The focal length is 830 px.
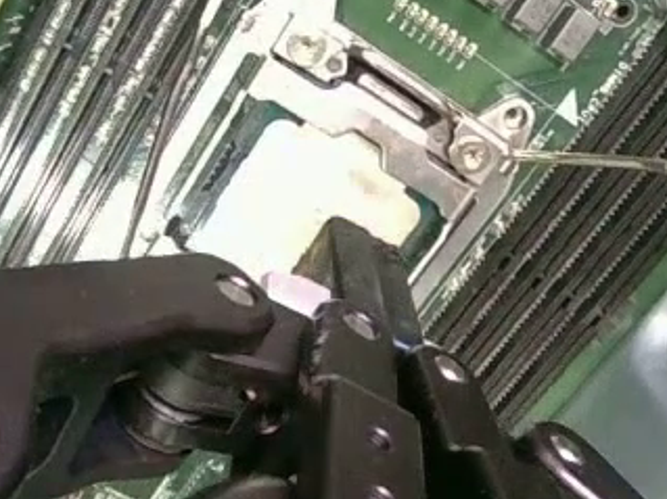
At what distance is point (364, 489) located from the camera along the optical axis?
0.081m

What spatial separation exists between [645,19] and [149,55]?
114 mm

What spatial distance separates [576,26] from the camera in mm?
190

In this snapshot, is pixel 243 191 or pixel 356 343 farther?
pixel 243 191

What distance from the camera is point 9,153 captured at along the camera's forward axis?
0.194m

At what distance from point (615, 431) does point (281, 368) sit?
0.132m

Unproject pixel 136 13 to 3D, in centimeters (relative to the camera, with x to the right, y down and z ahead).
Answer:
(-4.4, -5.2, 18.6)

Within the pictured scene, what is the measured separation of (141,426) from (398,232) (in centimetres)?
10.8

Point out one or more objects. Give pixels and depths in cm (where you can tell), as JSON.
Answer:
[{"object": "thin wire lever", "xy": [632, 163]}, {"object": "cpu", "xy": [281, 184], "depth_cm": 19.8}]

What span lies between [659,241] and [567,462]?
11.7 cm

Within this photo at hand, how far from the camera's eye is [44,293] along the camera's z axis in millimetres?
90

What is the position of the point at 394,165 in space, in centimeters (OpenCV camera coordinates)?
(1.4, -1.9, 19.7)

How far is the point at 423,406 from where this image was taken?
0.381 feet

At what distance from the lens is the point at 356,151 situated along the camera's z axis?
0.646 feet

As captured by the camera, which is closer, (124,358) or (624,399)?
(124,358)

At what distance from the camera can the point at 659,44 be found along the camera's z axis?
0.198 m

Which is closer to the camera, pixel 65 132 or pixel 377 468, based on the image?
pixel 377 468

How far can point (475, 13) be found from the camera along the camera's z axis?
19.4cm
